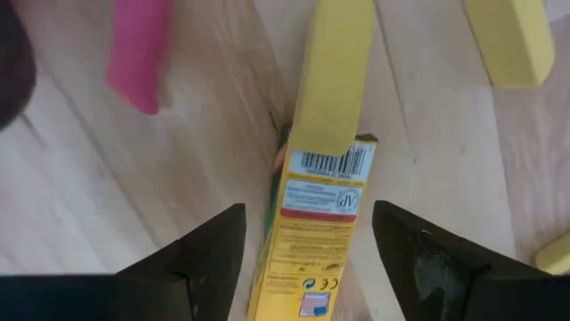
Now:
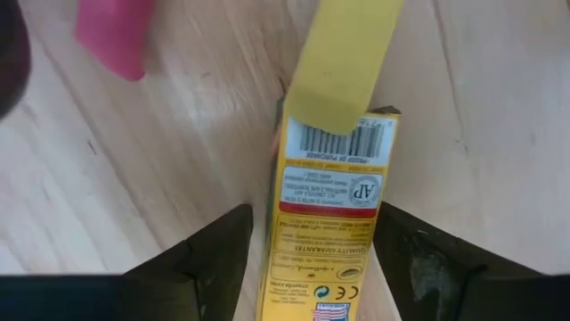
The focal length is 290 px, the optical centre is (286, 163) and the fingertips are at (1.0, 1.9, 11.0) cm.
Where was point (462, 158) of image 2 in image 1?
[412, 166]
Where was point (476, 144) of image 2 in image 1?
[422, 156]
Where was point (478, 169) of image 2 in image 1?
[423, 175]
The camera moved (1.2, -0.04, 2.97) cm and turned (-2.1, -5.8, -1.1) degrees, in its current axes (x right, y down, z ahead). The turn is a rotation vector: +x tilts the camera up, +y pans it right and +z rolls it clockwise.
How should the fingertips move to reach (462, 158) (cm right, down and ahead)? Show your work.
Same point in image 1: (412, 166)
Lens distortion: small, but the shift is too small to rely on once the turn is undone
Depth ~ 9.1 cm
Right of the camera = (x - centre x) * depth / focal length = (462 - 286) * 9.1 / 290 = 5.5 cm
Down from the camera = (y - centre y) * depth / focal length = (158 - 163) * 9.1 / 290 = -0.2 cm
Offset = (right, down, depth) - fingertips = (5.5, -0.2, 9.1) - (1.0, 1.9, 11.0) = (4.5, -2.1, -1.9) cm
Between the fingers? no
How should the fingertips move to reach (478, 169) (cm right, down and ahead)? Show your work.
Same point in image 1: (423, 175)
Lens distortion: small, but the shift is too small to rely on once the turn is undone
Depth ~ 9.3 cm
Right of the camera = (x - centre x) * depth / focal length = (478 - 286) * 9.3 / 290 = 6.2 cm
Down from the camera = (y - centre y) * depth / focal length = (169 - 163) * 9.3 / 290 = 0.2 cm
Offset = (right, down, depth) - fingertips = (6.2, 0.2, 9.3) - (1.0, 1.9, 11.0) = (5.2, -1.7, -1.7) cm
Between the fingers? no
